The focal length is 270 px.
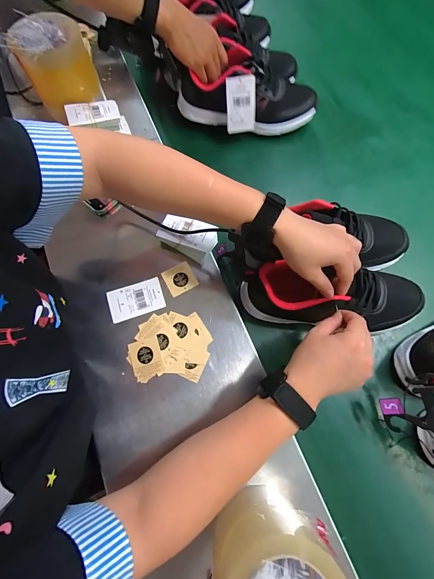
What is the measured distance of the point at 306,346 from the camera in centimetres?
28.7

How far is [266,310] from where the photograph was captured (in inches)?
15.46

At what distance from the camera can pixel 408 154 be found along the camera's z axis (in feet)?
1.671

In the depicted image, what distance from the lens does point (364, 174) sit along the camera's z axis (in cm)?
50.2

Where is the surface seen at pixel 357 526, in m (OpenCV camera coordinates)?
(0.173, 0.291, 0.332)

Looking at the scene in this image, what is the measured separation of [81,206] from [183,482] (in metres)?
0.768

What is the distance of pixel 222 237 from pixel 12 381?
313 mm

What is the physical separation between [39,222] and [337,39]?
762 millimetres

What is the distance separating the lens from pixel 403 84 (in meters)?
0.571

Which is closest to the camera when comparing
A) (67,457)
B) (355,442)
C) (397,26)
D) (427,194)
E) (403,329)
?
(67,457)

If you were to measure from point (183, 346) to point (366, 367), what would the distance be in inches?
8.84

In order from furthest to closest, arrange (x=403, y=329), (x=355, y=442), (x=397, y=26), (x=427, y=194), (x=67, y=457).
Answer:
(x=397, y=26), (x=427, y=194), (x=403, y=329), (x=355, y=442), (x=67, y=457)

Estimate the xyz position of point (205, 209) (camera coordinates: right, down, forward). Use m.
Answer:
(-0.013, -0.086, 0.292)

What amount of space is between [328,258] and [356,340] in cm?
9.1

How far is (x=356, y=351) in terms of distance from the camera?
0.892 feet

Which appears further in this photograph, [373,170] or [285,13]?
[285,13]

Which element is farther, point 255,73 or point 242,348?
point 255,73

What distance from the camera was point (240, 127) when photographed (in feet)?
1.633

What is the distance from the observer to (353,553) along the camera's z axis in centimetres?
31.6

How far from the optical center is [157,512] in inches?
9.41

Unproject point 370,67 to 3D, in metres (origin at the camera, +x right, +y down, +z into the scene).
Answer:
(0.338, -0.488, 0.594)

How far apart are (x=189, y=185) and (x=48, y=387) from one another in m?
0.239
